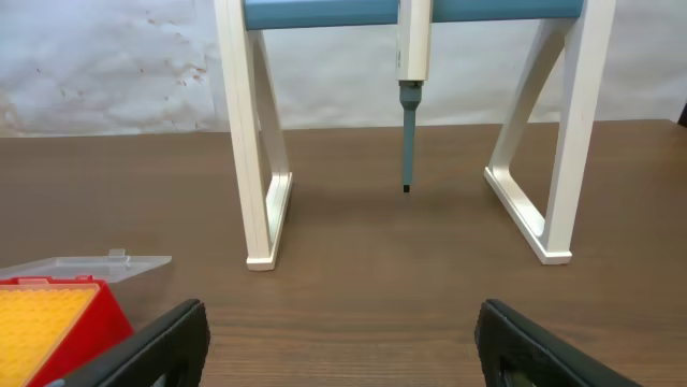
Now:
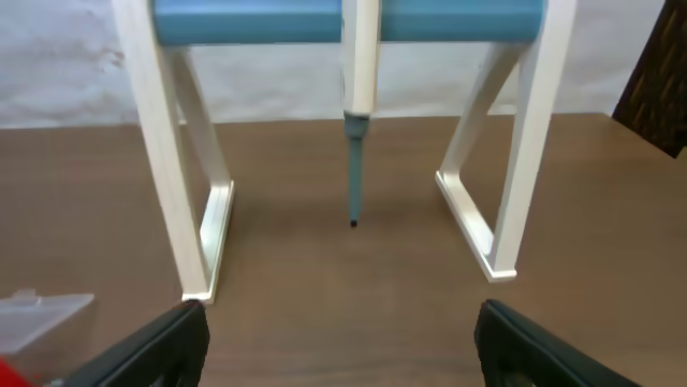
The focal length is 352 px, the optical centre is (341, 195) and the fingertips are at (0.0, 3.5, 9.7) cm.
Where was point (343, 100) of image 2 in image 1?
[399, 72]
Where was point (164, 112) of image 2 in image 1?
[247, 92]
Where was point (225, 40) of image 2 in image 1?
[302, 25]
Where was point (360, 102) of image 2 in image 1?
[414, 68]
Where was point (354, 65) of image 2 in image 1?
[409, 30]
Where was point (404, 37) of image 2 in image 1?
[455, 16]
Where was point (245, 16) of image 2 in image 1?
[319, 4]
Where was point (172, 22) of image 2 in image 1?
[258, 9]
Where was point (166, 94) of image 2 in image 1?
[249, 76]
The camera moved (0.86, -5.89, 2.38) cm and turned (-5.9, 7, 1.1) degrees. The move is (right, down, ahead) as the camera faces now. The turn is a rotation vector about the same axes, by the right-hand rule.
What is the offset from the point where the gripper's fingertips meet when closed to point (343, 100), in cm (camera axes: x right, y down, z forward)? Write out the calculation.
Same point in image 1: (399, 72)
Lens distortion: small
With the camera's turn undone = (399, 72) rotated by (5.9, -7, -1.1) degrees = (354, 31)
Parallax in y = 31 − 100 = -69 px
Pixels from centre = 31 − 195 = -164 px
Depth = (focal length × move down − pixels from centre × move ahead) ÷ parallax = (352 × (-5.89) − (-164) × 2.38) ÷ (-69) = (-2073.28 − (-390.32)) ÷ (-69) = -1682.96 ÷ (-69) = 24.4 cm
Right of the camera = (x − centre x) × depth ÷ focal length = (343 − 341) × 24.4 ÷ 352 = 0.1 cm
Down from the camera = (y − centre y) × depth ÷ focal length = (100 − 195) × 24.4 ÷ 352 = -6.6 cm
From the fingertips = (right, down, depth) − fingertips = (0.1, -6.6, 24.4) − (0.0, 3.5, 9.7) = (0.1, -10.1, 14.7) cm
If I closed now, would that point be between the fingertips? no
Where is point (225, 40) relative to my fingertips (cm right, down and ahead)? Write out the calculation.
Same point in image 1: (302, 25)
Lens distortion: small
With the camera's turn undone = (302, 25) rotated by (5.9, -7, -1.1) degrees = (250, -26)
Parallax in y = -26 − 40 = -66 px
Pixels from centre = -26 − 195 = -221 px
Depth = (focal length × move down − pixels from centre × move ahead) ÷ parallax = (352 × (-5.89) − (-221) × 2.38) ÷ (-66) = (-2073.28 − (-525.98)) ÷ (-66) = -1547.3 ÷ (-66) = 23.4 cm
Right of the camera = (x − centre x) × depth ÷ focal length = (225 − 341) × 23.4 ÷ 352 = -7.7 cm
Down from the camera = (y − centre y) × depth ÷ focal length = (40 − 195) × 23.4 ÷ 352 = -10.3 cm
From the fingertips = (right, down, depth) − fingertips = (-7.7, -10.3, 23.4) − (0.0, 3.5, 9.7) = (-7.7, -13.8, 13.7) cm
If I closed now, would that point be between the fingertips? no
